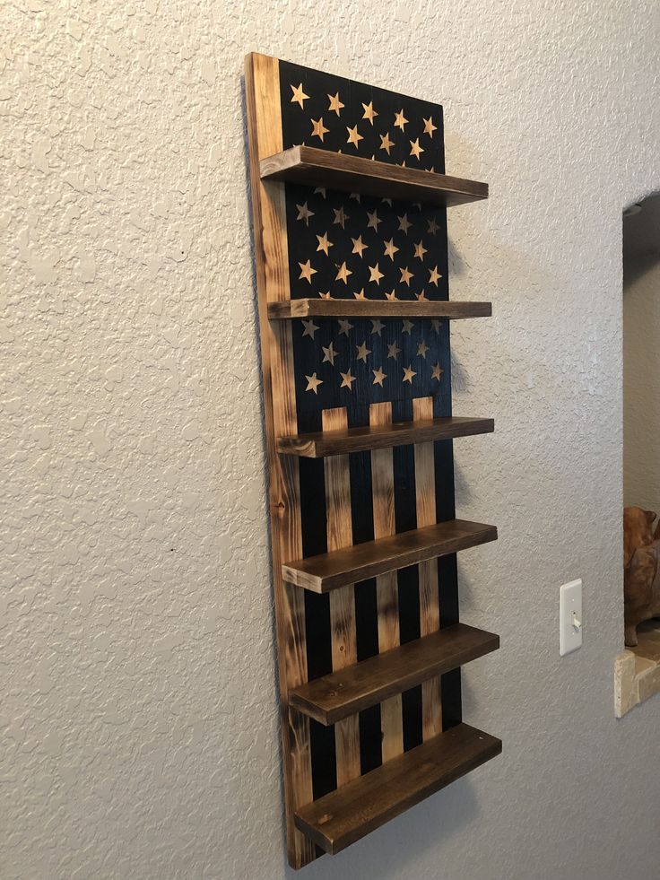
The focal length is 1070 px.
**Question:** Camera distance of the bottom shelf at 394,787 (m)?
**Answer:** Roughly 1.242m.

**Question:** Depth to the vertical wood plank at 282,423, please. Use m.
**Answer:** I'd estimate 1.171m.

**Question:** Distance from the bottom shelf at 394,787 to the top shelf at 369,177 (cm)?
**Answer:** 69.1cm or so.

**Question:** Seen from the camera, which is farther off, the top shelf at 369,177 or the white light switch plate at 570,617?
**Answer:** the white light switch plate

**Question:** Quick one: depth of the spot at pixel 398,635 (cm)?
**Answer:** Depth: 128.8cm.

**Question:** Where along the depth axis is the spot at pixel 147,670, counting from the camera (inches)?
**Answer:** About 43.9in.

